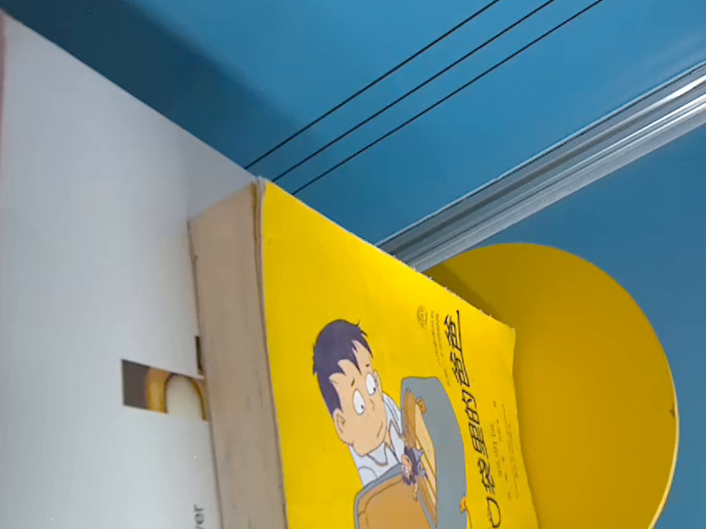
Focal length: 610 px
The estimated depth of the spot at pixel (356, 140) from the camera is 61.3 cm.
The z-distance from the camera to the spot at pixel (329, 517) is 16.5 cm.
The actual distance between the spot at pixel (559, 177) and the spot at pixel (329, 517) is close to 62.2 cm.
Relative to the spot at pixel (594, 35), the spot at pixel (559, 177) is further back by 14.7 cm.
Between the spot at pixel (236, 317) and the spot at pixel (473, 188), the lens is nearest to the spot at pixel (236, 317).
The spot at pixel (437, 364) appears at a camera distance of 26.0 cm.
